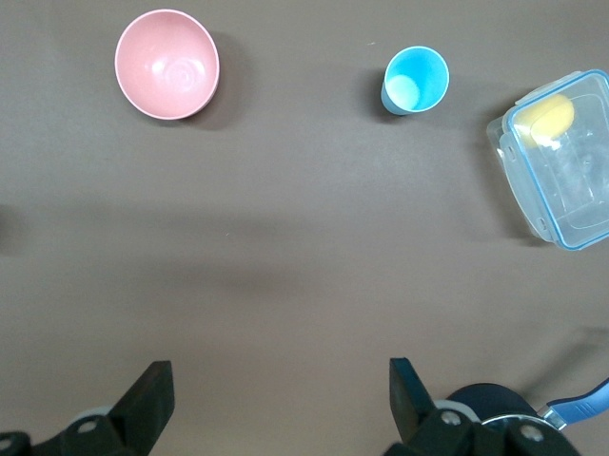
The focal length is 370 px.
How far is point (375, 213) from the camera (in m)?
0.541
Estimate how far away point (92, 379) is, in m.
0.583
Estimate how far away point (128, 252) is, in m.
0.555
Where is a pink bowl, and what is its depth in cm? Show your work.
Position in the image: (166, 59)
Opposite edges: (115, 64), (218, 64)
Span in pixels = 218 − 115 = 103 px
True span ≈ 13.1 cm
Distance from the camera = focal length × true span / span in pixels = 370 × 13.1 / 103 = 47.1 cm
